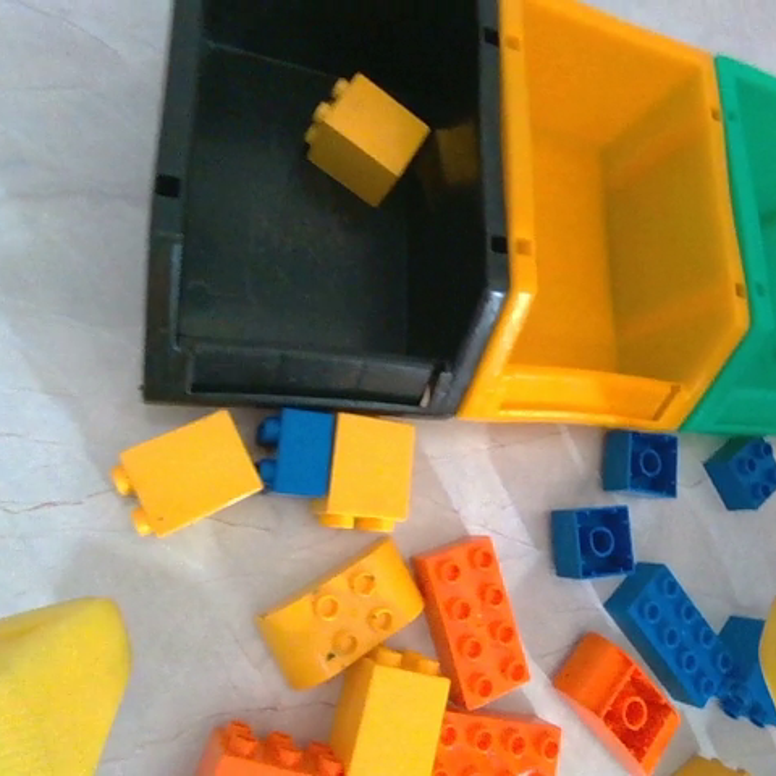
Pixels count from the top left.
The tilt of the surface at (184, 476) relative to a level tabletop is 1°.
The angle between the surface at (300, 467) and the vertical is 88°.
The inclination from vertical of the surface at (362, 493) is 89°.
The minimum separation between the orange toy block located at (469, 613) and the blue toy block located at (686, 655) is 2.3in.
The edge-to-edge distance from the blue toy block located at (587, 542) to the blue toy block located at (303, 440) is 4.5in.
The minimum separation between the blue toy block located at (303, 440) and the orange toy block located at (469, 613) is 2.0in.
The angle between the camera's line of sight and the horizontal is 67°.
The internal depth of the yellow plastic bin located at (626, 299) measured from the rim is 3.0in.
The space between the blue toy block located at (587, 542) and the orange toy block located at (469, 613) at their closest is 1.3in.
